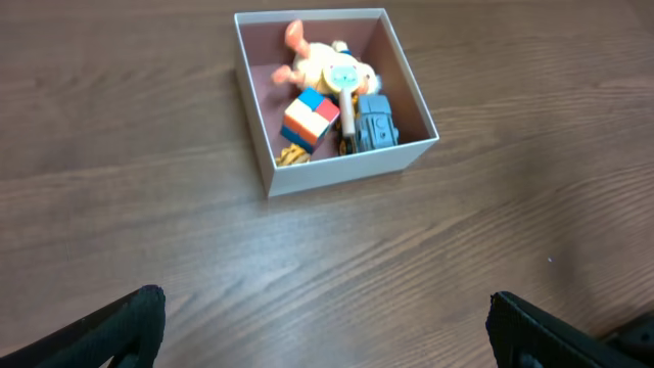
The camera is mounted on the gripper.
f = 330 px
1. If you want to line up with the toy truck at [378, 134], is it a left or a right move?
Right, judging by the image.
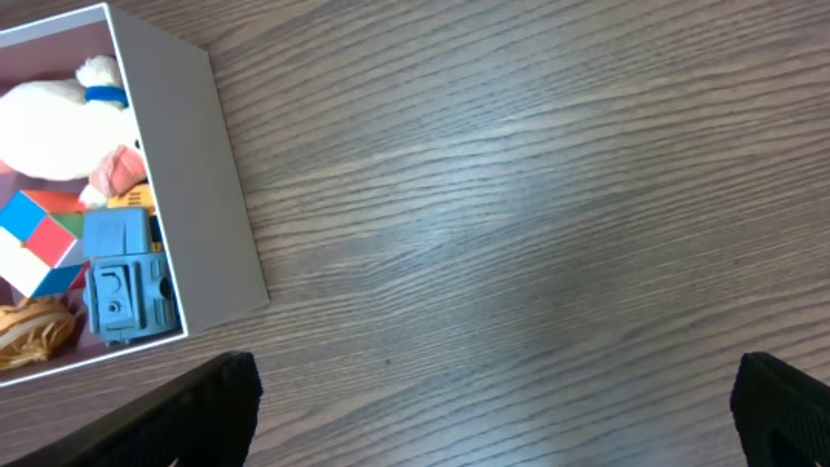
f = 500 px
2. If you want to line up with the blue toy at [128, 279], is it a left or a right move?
Left, judging by the image.
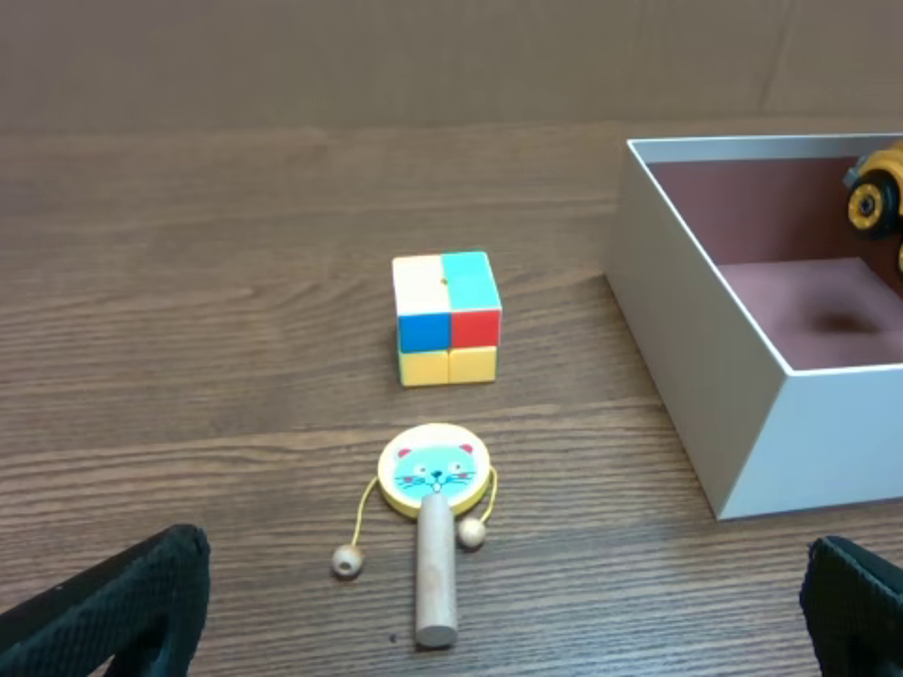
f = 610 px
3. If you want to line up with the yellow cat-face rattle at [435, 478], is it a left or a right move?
Left, judging by the image.
